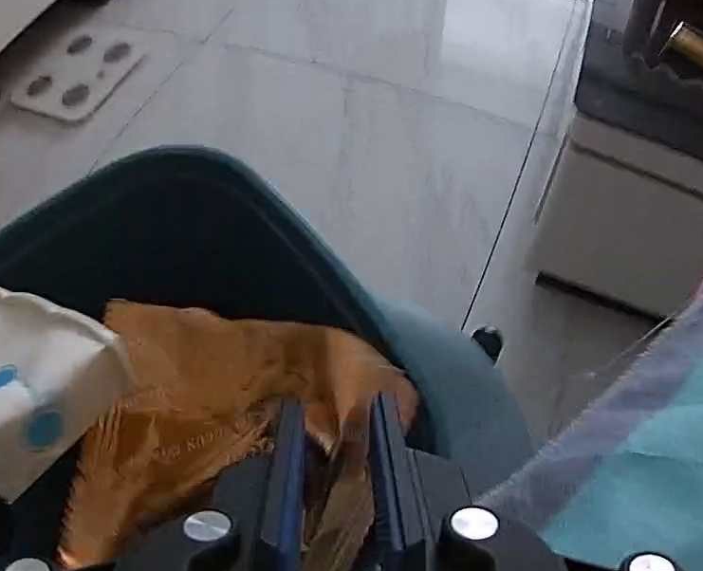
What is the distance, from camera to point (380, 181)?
107.3 centimetres

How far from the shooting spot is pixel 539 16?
1352mm

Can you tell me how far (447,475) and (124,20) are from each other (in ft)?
5.241

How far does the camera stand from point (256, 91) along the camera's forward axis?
120.2 centimetres

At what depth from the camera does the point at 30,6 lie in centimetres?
118.3

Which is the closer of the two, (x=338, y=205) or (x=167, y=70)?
(x=338, y=205)

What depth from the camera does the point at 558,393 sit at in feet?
2.779

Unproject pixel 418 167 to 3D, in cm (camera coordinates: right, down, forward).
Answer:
(12.9, -22.4, 109.0)

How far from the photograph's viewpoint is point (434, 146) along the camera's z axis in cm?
111.7

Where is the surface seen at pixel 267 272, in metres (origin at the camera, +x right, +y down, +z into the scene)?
(-0.034, -0.005, 0.236)

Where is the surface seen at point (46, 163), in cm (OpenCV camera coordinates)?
(-66.0, -26.3, 111.9)

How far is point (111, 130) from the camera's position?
1156mm

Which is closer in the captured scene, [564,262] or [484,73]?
[564,262]

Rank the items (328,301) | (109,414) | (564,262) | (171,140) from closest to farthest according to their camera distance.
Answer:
1. (109,414)
2. (328,301)
3. (564,262)
4. (171,140)

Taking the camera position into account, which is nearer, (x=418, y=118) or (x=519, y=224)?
(x=519, y=224)

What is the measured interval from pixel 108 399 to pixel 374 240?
886 mm

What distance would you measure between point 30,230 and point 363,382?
161 millimetres

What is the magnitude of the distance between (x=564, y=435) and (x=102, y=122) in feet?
4.107

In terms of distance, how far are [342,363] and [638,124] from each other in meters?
0.583

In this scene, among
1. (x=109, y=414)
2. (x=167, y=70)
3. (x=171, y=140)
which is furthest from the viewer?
(x=167, y=70)

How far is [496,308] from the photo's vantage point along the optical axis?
3.053 ft

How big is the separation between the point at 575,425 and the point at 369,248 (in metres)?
0.853

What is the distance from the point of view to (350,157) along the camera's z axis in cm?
110.4
